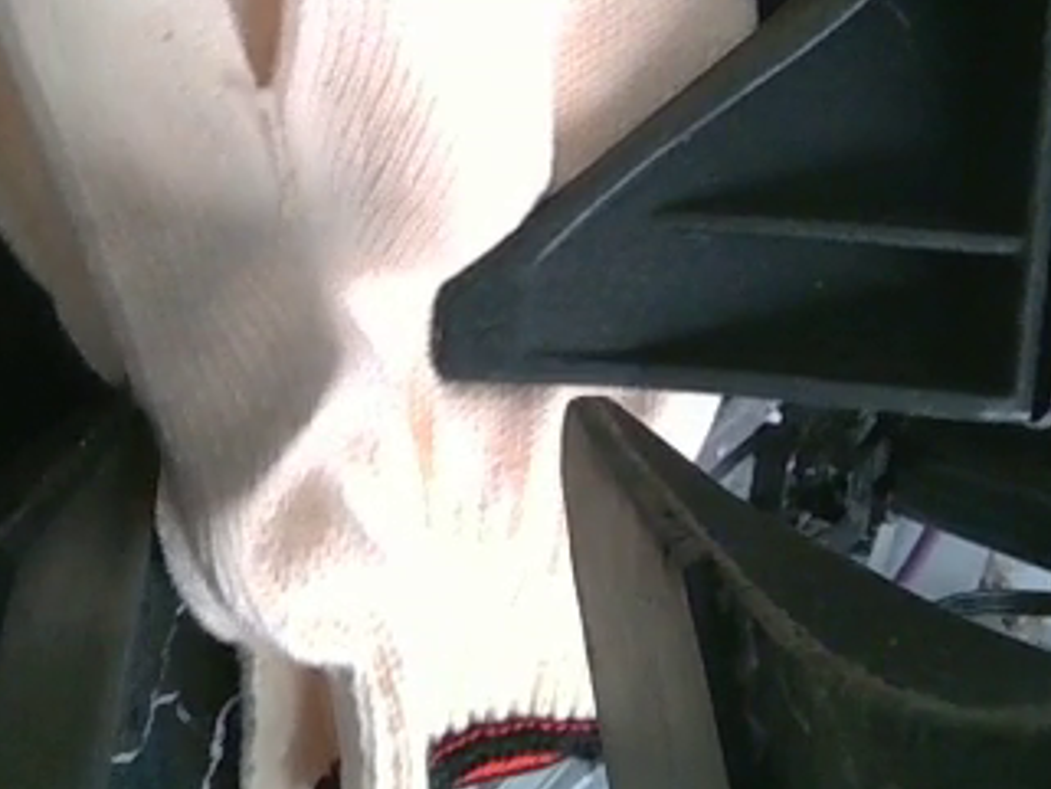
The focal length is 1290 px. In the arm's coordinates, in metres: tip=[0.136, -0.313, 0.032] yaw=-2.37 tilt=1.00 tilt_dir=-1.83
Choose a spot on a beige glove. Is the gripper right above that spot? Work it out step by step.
Beige glove: pixel (476, 692)
Where the gripper would land: (339, 418)
Gap right in the image ≈ 0.026 m
Gap up in the image ≈ -0.059 m
Image right, in the arm's axes = (cos(yaw), sin(yaw)) = (cos(-2.37), sin(-2.37)) = (-0.717, -0.697)
Image up, in the arm's axes = (-sin(yaw), cos(yaw)) = (0.697, -0.717)
Move = gap right × image right + gap up × image up = 0.026 × (-0.717, -0.697) + (-0.059) × (0.697, -0.717) = (-0.060, 0.024) m
Goal = tip + move = (0.136, -0.313) + (-0.060, 0.024) = (0.076, -0.289) m
Distance to move = √((-0.060)² + 0.024²) = 0.065 m
Lined up (within 0.02 m)? 0.065 ≥ 0.02, so no
